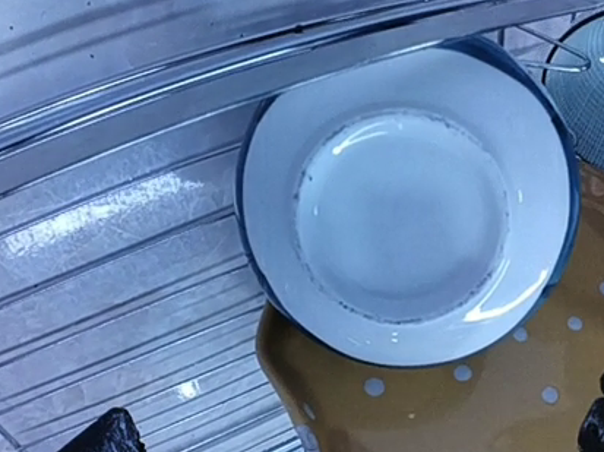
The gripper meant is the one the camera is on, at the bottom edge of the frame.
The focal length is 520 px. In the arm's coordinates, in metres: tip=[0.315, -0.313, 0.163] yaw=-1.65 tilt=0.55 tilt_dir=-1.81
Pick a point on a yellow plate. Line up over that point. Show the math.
Yellow plate: pixel (462, 445)
Spot straight below the gripper: (163, 146)
Error right in the image ≈ 0.047 m
Error up in the image ≈ -0.065 m
Image right, in the arm's axes = (cos(yaw), sin(yaw)) = (cos(-1.65), sin(-1.65)) = (-0.079, -0.997)
Image up, in the arm's axes = (-sin(yaw), cos(yaw)) = (0.997, -0.079)
Move = error right × image right + error up × image up = 0.047 × (-0.079, -0.997) + (-0.065) × (0.997, -0.079) = (-0.069, -0.042) m
Goal = tip + move = (0.315, -0.313) + (-0.069, -0.042) = (0.246, -0.355) m
Distance to move = √((-0.069)² + (-0.042)²) = 0.081 m
Already lined up (within 0.02 m)? 0.081 ≥ 0.02, so no
